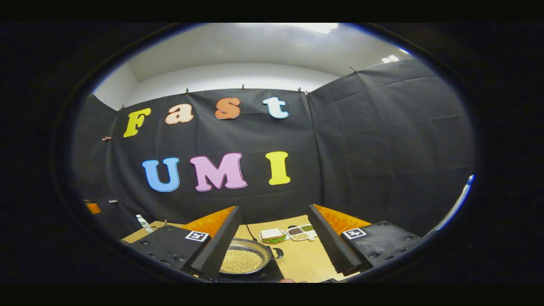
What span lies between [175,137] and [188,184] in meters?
0.455

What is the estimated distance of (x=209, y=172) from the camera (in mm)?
920

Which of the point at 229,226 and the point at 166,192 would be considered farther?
the point at 166,192

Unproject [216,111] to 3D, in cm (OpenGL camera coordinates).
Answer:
(-47.0, 49.8, -92.0)

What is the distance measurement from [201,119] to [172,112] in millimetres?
317

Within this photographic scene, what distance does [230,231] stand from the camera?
9.7cm

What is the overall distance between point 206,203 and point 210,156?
1.517ft

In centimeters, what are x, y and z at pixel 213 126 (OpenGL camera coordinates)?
(-47.5, 34.0, -92.8)

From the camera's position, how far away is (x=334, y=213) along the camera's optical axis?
0.356ft

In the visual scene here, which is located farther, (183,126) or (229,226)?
(183,126)

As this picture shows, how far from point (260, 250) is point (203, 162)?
2.638 feet

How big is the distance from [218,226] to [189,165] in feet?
3.283

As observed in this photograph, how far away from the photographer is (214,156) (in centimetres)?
93.7

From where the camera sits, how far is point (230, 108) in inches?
37.94

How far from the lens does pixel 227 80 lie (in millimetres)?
979

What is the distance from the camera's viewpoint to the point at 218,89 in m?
0.925

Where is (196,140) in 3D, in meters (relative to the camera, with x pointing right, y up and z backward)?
(-0.615, 0.210, -0.892)

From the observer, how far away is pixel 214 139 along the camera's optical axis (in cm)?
93.4

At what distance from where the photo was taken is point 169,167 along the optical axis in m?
0.772

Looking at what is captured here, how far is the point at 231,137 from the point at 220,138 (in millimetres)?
95

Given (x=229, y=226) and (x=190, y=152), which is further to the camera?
(x=190, y=152)
